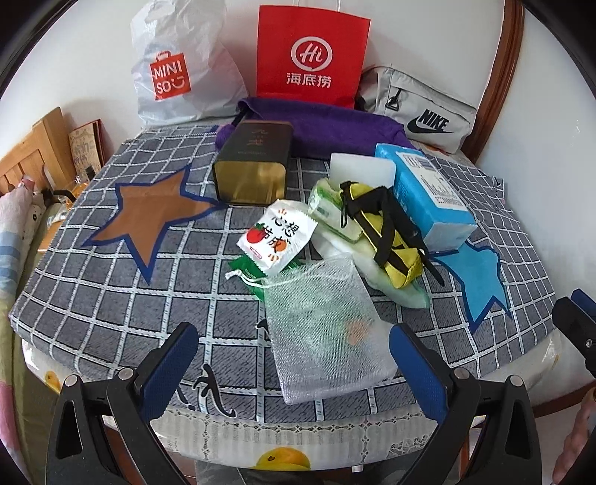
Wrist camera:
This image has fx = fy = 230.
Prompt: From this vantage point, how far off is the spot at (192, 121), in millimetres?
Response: Approximately 393 mm.

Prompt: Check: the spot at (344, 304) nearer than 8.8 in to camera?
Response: Yep

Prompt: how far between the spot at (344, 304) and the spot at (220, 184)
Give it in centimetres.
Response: ~17.9 cm

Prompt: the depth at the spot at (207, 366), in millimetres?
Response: Roughly 154 mm.

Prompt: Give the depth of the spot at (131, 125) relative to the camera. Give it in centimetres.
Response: I'd estimate 49.7 cm.

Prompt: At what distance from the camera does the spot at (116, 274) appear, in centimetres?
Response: About 18.6 cm from the camera.

